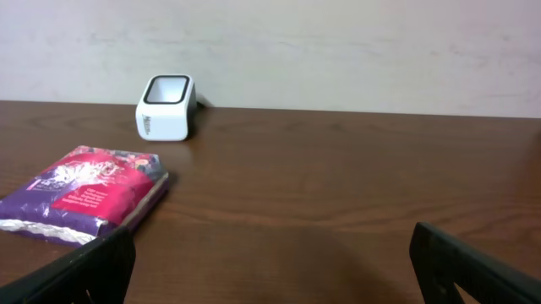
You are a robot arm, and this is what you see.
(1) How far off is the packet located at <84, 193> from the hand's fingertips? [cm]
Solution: 25.7
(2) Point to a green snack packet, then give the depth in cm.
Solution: no green snack packet in view
